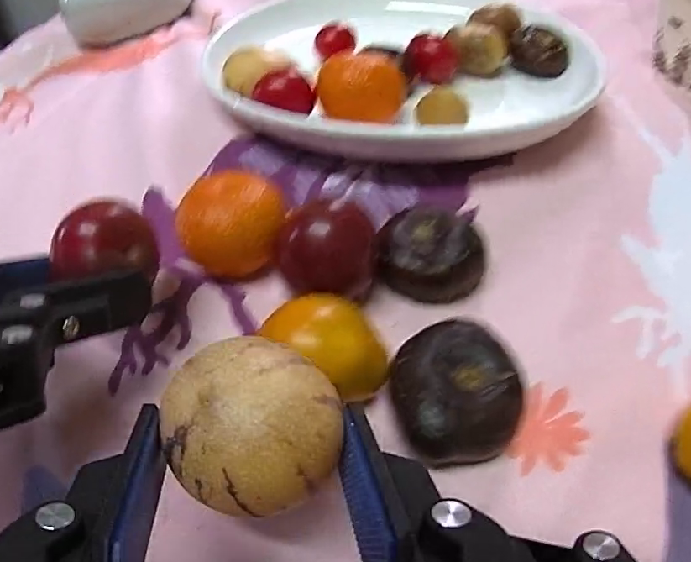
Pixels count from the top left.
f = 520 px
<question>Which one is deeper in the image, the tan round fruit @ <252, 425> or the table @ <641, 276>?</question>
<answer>The table</answer>
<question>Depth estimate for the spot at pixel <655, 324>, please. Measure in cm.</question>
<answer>18.3 centimetres</answer>
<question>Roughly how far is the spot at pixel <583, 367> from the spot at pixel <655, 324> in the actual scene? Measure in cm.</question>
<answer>4.3 centimetres</answer>
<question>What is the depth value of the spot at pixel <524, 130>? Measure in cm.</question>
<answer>22.0 centimetres</answer>
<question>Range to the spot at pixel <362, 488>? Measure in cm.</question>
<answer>9.8 centimetres</answer>
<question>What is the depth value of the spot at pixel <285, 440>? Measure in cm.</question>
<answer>10.4 centimetres</answer>
